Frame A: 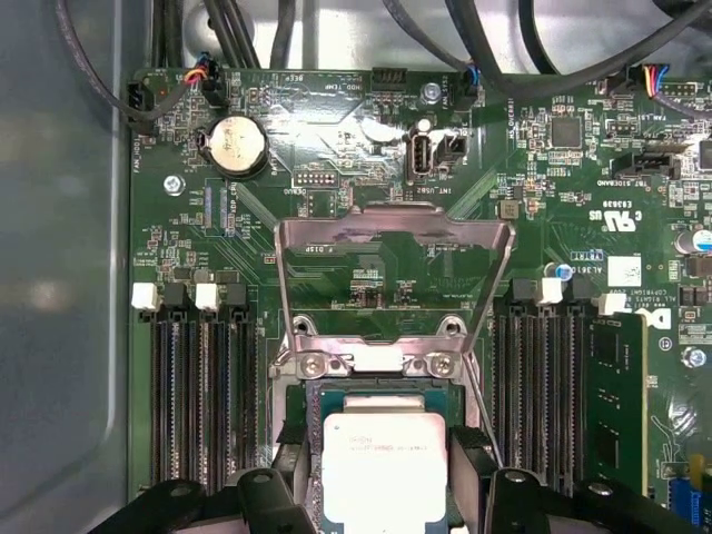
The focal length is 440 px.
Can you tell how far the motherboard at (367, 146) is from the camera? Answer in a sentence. The camera is separated from the motherboard at (367, 146) by 6.5 inches.
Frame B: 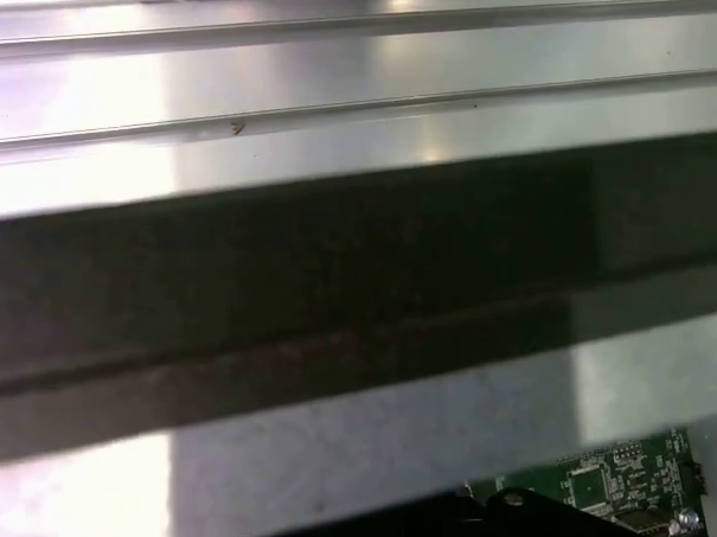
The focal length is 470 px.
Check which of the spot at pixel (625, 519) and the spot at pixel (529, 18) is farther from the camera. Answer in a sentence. Of the spot at pixel (625, 519) and the spot at pixel (529, 18), the one sitting further away is the spot at pixel (529, 18).
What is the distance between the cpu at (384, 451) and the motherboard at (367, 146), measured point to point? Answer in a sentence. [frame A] In the real scene, the cpu at (384, 451) and the motherboard at (367, 146) are separated by 4.3 inches, point to point.
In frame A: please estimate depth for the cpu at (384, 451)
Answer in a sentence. The camera's distance to the cpu at (384, 451) comes out to 5.9 inches.
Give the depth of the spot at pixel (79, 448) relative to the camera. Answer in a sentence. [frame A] Along the camera's viewing axis, the spot at pixel (79, 448) is 5.3 inches out.
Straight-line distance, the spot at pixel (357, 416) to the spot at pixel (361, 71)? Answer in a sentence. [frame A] The direct distance between the spot at pixel (357, 416) and the spot at pixel (361, 71) works out to 5.0 inches.
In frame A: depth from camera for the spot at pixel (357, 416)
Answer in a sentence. The spot at pixel (357, 416) is at a depth of 6.1 inches.
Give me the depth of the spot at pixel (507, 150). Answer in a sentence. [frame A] The camera's distance to the spot at pixel (507, 150) comes out to 6.6 inches.
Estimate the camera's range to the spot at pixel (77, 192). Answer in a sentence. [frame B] The depth of the spot at pixel (77, 192) is 7.8 inches.
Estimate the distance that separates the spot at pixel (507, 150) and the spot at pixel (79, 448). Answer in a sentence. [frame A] Going straight from the spot at pixel (507, 150) to the spot at pixel (79, 448) covers 7.1 inches.
